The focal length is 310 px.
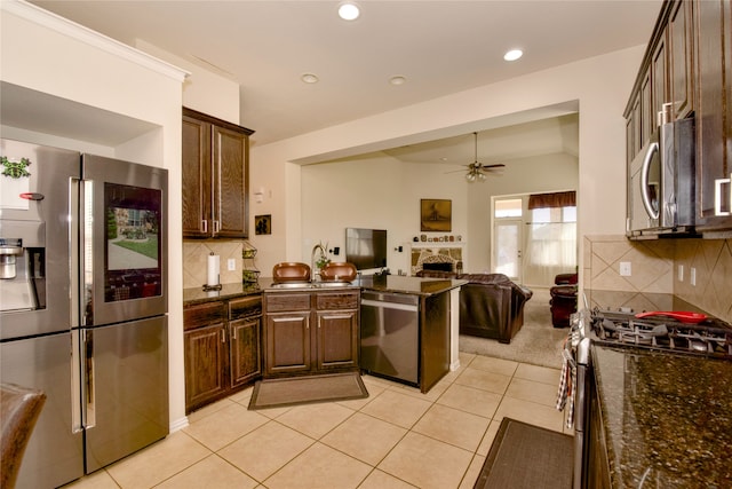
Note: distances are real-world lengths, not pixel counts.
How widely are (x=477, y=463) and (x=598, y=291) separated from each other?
1694 millimetres

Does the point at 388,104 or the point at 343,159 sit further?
the point at 343,159

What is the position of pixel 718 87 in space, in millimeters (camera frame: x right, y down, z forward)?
(1013, -450, 903)

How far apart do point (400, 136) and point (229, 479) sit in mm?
3478

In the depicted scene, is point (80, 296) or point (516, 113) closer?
point (80, 296)

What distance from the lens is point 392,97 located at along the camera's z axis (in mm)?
3457

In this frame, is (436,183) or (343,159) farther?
(436,183)

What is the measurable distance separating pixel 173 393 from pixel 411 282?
2290 millimetres

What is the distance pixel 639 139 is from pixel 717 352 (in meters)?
1.35

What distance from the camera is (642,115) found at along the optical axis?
1.94m

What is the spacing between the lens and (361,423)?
2.37 metres

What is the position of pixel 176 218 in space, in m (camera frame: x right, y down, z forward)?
(-1.39, -0.19, 2.30)

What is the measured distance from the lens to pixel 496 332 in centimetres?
415

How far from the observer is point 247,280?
11.4 ft

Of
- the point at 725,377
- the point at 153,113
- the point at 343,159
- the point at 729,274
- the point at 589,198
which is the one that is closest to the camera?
the point at 725,377

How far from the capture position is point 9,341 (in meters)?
1.55

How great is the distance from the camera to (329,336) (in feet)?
10.0

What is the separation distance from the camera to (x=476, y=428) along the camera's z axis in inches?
90.3

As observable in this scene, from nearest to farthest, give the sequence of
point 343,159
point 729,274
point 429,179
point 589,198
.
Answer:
1. point 729,274
2. point 589,198
3. point 343,159
4. point 429,179

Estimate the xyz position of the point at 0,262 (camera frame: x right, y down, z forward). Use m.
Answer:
(-1.81, 0.09, 1.55)

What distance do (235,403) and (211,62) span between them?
2988 mm

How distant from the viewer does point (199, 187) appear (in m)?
2.74

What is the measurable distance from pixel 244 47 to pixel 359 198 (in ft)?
13.5
